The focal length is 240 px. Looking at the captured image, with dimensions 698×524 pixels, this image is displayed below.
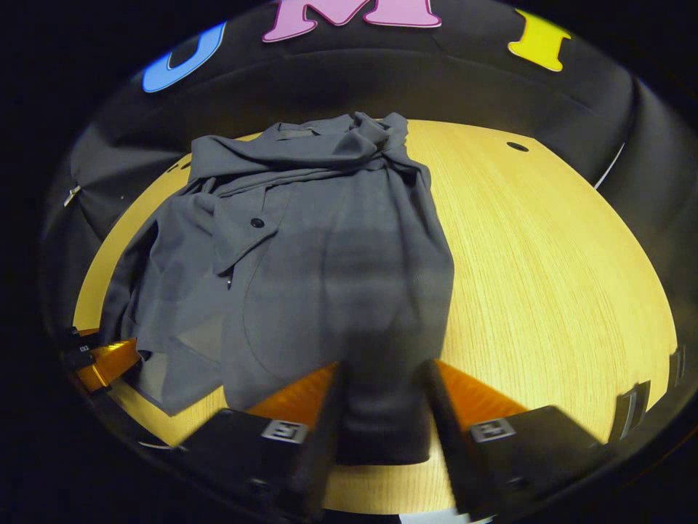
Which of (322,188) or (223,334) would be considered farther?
(322,188)

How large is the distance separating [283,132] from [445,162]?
36.3 centimetres

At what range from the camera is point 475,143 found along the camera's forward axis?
0.363 m

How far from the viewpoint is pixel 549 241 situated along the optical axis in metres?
0.190

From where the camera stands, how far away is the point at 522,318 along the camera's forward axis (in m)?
0.145

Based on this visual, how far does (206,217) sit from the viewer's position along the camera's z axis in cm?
20.7

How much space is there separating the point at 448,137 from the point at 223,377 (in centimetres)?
54.6

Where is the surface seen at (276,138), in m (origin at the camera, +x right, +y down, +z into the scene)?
(-0.170, -0.303, 0.428)

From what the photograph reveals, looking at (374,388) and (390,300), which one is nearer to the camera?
(374,388)

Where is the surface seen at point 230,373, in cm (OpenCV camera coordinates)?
(-9.6, 9.4, 14.3)

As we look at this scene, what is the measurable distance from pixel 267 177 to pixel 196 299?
200 mm

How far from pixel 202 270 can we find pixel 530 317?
305 millimetres

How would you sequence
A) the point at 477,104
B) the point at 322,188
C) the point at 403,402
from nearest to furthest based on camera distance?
the point at 403,402 < the point at 322,188 < the point at 477,104

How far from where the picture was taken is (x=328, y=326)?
0.164m

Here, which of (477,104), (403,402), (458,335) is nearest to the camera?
(403,402)

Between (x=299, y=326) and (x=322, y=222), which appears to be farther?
(x=322, y=222)

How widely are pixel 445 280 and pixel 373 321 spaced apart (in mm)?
67

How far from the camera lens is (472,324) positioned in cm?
15.2

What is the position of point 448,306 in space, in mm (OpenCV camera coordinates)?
(74, 38, 159)

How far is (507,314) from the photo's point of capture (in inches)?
5.93

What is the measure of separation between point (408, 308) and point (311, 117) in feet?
1.894

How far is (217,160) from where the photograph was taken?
0.303 metres

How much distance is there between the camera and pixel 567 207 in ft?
0.733
